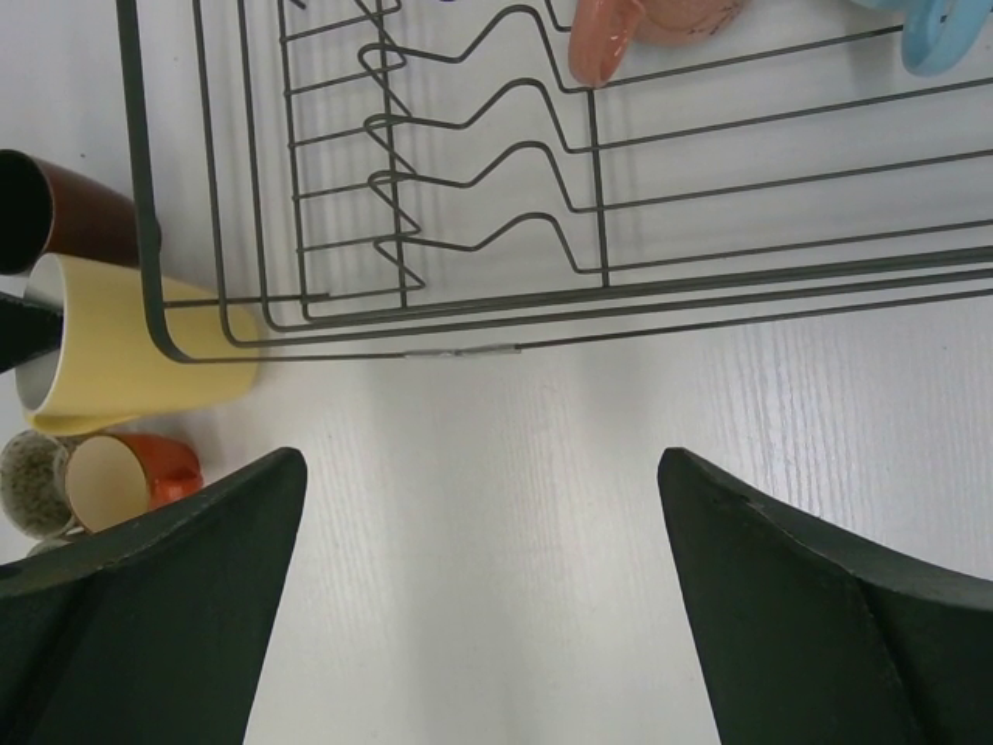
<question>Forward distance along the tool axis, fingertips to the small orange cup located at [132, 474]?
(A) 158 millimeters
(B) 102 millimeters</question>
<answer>B</answer>
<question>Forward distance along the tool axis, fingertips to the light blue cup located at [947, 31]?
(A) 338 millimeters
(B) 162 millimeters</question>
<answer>B</answer>
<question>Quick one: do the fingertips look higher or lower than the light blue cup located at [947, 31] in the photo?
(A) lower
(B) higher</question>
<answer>A</answer>
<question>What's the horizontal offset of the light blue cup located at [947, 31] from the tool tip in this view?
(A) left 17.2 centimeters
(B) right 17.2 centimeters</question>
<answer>B</answer>
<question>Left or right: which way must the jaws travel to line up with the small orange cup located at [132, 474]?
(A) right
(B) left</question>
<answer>B</answer>
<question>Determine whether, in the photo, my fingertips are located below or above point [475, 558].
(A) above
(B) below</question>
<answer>A</answer>
